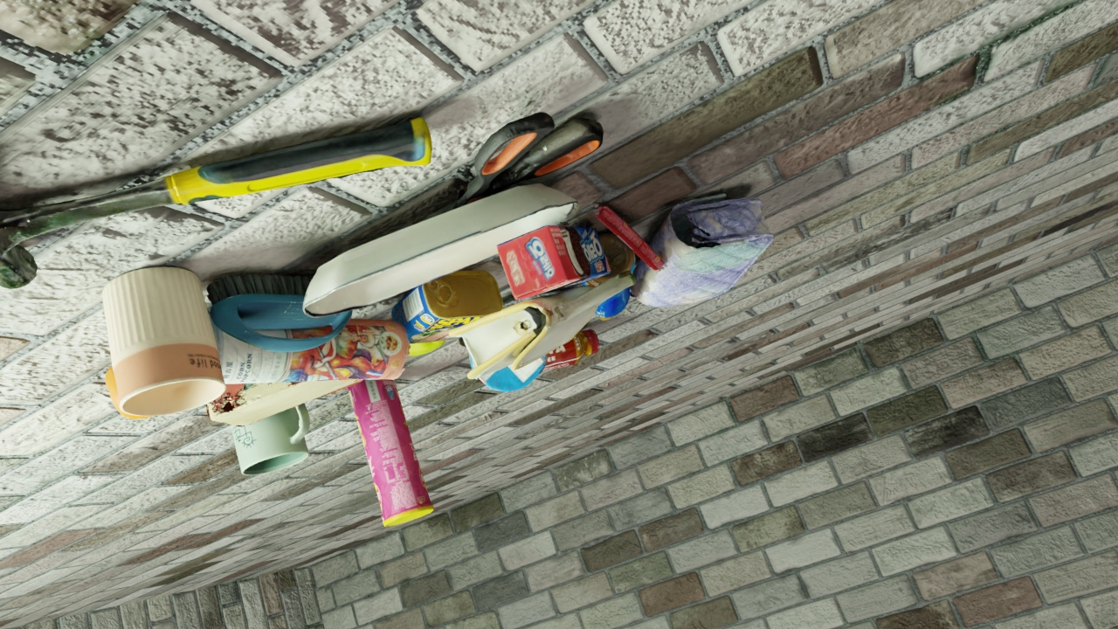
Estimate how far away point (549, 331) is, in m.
0.803
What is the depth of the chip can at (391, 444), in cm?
113.8
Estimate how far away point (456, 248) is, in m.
0.720
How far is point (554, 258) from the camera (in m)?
0.788
